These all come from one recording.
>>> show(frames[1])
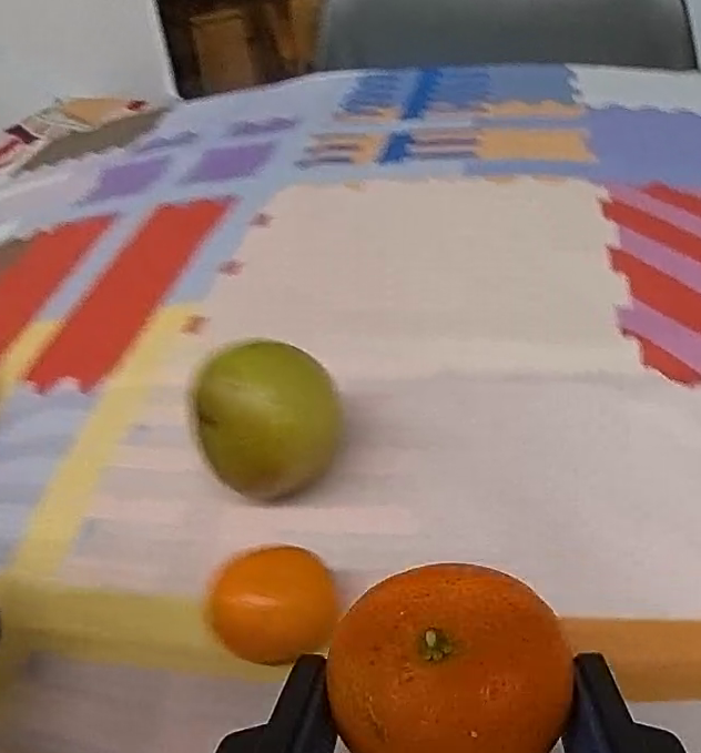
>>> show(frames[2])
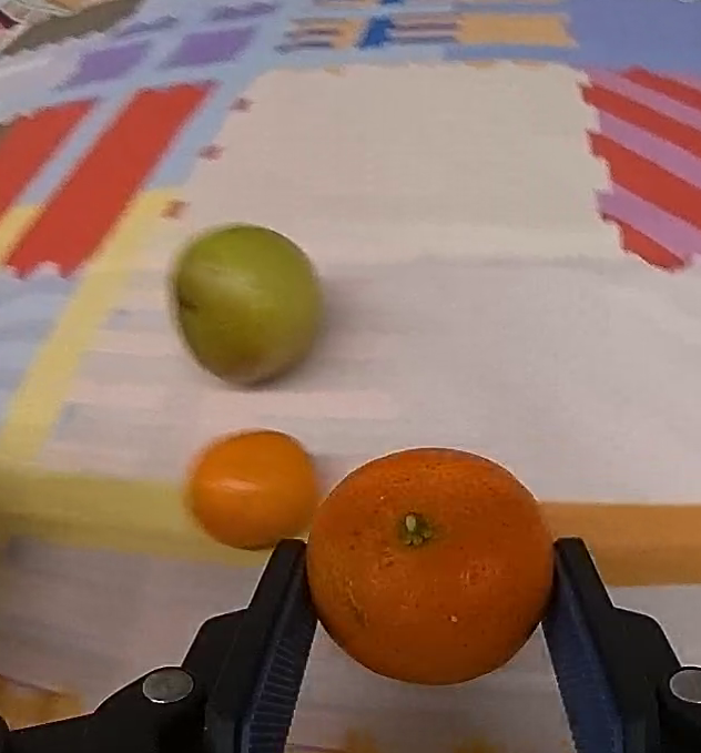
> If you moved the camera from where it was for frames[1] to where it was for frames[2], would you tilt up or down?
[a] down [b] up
a
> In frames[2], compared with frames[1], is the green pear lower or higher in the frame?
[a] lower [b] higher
b
